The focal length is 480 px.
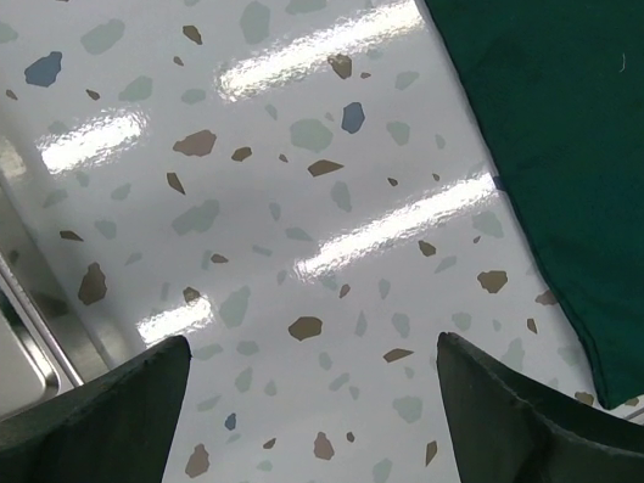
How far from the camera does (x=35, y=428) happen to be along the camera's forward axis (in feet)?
0.26

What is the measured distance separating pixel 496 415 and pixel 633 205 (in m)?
0.25

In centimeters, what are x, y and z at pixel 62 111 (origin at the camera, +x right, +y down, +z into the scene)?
(-12.0, -6.0, 22.6)

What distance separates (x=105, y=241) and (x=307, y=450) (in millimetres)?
168

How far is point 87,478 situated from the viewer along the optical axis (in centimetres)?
8.5

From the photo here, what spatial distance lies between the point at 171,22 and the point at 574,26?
8.25 inches

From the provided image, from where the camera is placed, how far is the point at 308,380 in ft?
0.90

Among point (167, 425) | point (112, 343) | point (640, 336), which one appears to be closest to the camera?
point (167, 425)

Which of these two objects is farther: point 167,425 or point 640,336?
point 640,336

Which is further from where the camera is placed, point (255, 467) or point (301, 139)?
point (255, 467)

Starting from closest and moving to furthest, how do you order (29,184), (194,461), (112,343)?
(29,184), (112,343), (194,461)

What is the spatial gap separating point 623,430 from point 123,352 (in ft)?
0.79

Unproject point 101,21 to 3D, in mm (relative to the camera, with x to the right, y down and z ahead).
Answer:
(-100, -100, 222)

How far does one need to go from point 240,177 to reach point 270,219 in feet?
0.09

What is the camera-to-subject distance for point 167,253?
247 mm

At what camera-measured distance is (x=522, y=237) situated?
0.28 m

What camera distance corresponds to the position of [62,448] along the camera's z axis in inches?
3.06

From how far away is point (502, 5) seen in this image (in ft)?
0.81

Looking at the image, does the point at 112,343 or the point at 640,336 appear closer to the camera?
the point at 112,343

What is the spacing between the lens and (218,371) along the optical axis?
265 mm

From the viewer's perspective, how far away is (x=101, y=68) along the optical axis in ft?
0.74

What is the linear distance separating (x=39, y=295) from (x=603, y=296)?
1.061 ft

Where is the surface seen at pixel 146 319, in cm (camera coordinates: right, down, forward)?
(-9.2, 4.1, 25.2)
